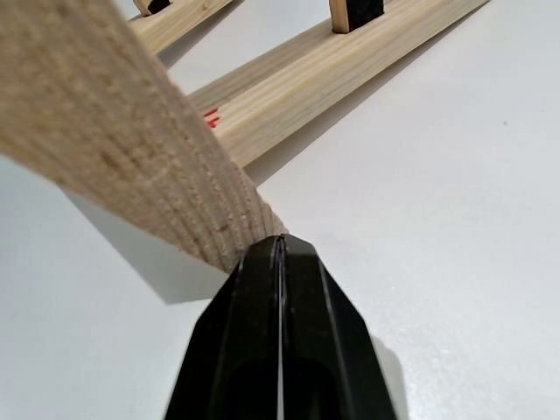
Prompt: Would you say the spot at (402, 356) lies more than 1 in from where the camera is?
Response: yes

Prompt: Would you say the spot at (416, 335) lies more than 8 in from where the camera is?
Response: no

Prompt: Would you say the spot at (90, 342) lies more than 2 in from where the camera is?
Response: yes

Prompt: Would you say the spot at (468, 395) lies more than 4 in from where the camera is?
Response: no

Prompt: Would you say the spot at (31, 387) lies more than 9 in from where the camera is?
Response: no

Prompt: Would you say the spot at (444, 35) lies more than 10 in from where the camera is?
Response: no

